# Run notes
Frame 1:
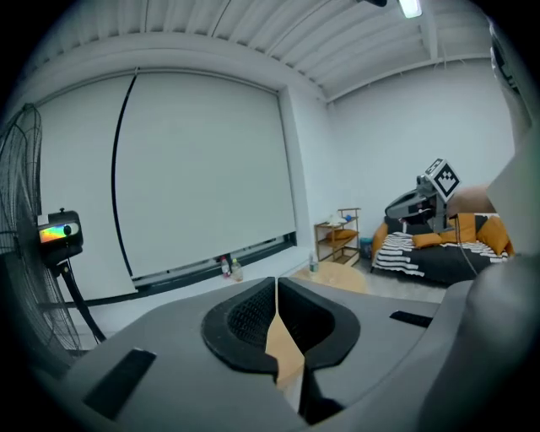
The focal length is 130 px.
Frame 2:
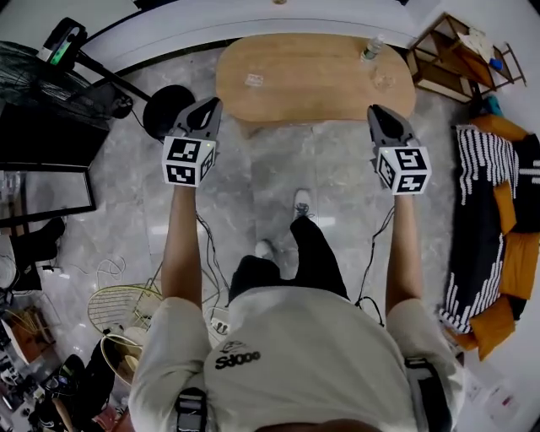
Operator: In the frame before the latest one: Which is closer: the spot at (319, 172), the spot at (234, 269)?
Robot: The spot at (234, 269).
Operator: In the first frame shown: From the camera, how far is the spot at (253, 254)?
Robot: 147 centimetres.
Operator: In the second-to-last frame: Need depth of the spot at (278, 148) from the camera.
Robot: 144 centimetres.
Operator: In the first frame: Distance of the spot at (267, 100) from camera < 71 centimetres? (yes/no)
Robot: No.
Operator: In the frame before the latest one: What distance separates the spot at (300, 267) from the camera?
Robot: 124 centimetres.
